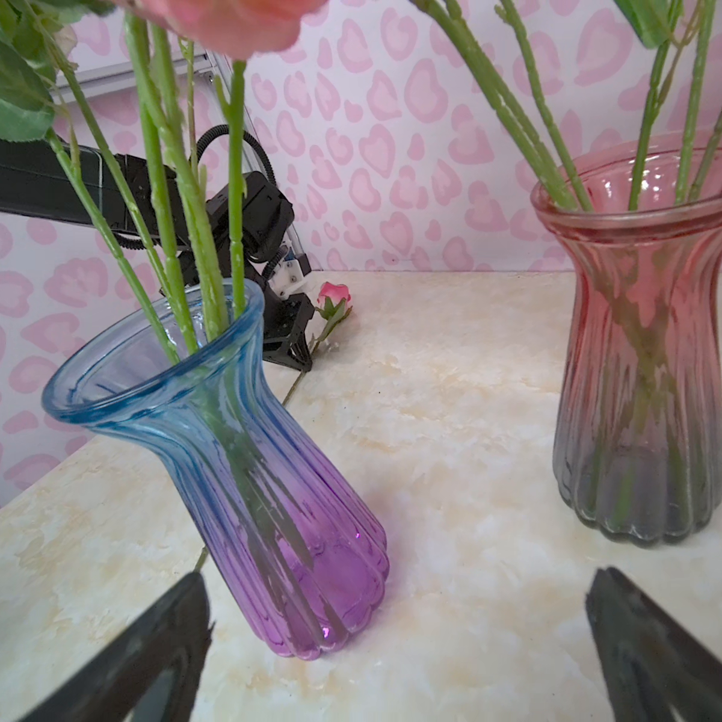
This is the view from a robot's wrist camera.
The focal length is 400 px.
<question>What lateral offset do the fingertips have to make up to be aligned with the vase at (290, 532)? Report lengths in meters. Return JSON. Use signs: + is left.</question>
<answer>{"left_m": 0.060}</answer>
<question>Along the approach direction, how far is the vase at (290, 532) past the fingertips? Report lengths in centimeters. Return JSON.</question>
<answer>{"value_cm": 9.8}</answer>
